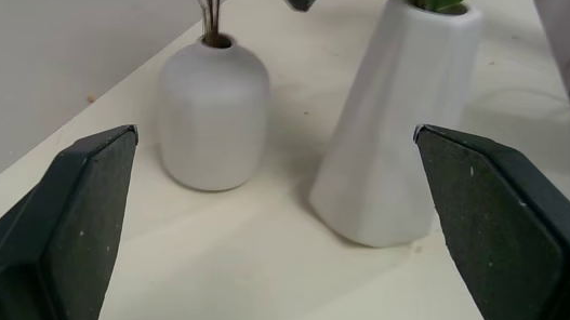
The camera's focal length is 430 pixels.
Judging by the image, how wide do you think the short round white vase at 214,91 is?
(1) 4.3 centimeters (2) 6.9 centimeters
2
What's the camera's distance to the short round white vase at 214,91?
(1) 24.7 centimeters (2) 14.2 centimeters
1
